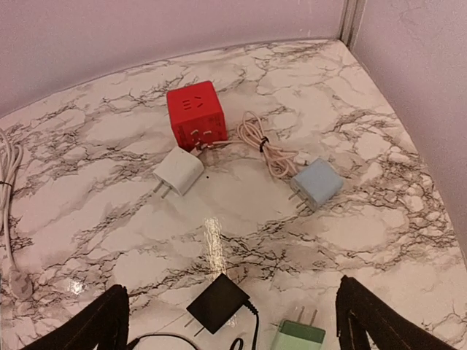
> Suppose someone insists the white adapter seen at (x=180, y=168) is not farther from the camera than the green charger. Are they wrong or right?
wrong
> Is the statement 'the green charger is to the right of the gripper, as the camera sees it' false or true?
true
> If someone denied that the white adapter is nearer the camera than the green charger, would they be right or wrong?
right
> Suppose the picture is rotated 180 degrees. Which side of the gripper would the green charger then be on, right or left?
left
